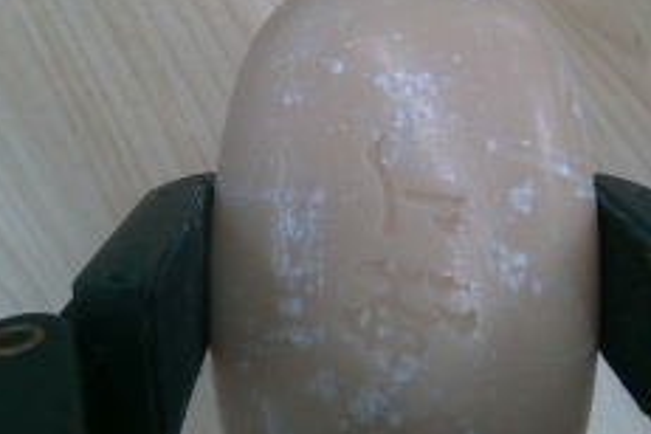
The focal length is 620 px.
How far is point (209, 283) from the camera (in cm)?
8.4
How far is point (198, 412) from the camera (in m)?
0.19
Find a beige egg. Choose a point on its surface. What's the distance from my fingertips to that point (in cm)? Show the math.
Where the fingertips would meet: pixel (396, 221), depth: about 11.2 cm
Beige egg: pixel (404, 229), depth: about 7.0 cm
Ahead = object depth - fingertip depth = 7.0 - 11.2 = -4.2 cm
Right of the fingertips: about -0.2 cm
Down from the fingertips: about -0.1 cm
Straight-line distance = sqrt(ahead^2 + right^2 + down^2) = sqrt((-4.2)^2 + (-0.2)^2 + (-0.1)^2) = 4.2 cm
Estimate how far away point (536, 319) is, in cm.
7.2
